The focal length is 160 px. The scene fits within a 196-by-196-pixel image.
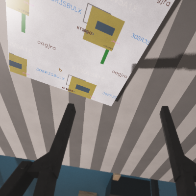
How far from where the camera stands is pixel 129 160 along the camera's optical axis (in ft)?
1.230

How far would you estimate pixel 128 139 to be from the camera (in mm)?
316

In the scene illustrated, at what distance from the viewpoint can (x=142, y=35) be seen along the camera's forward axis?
15.8 centimetres

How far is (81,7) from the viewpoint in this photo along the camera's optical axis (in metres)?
0.152

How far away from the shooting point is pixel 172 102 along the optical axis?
0.750ft

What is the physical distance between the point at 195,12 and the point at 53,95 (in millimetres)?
221

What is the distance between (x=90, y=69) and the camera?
0.201 meters

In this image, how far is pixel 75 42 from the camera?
0.586 ft

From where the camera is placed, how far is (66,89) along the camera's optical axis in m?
0.232

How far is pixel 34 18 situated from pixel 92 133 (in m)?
0.222

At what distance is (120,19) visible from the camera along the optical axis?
0.152 meters

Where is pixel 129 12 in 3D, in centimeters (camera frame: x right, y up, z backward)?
(3.1, 8.3, -14.6)

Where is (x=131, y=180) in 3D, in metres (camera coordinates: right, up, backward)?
(0.469, -1.161, -2.216)

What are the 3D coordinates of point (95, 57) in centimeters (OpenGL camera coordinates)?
(-0.2, 4.9, -18.7)
